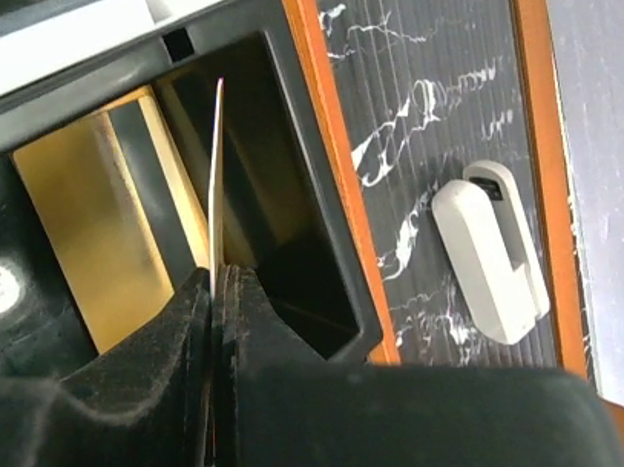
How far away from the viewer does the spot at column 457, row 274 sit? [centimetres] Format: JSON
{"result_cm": 35.2}

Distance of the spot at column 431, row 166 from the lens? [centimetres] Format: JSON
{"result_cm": 33.7}

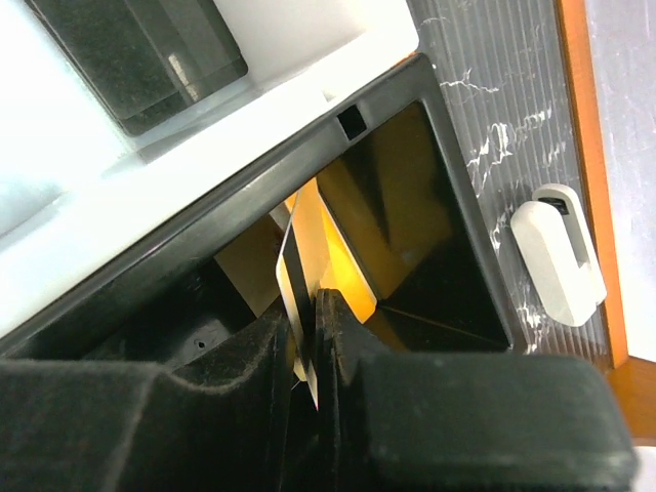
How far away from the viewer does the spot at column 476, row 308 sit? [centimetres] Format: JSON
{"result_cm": 15.3}

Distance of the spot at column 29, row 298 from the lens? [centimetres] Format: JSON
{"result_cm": 6.5}

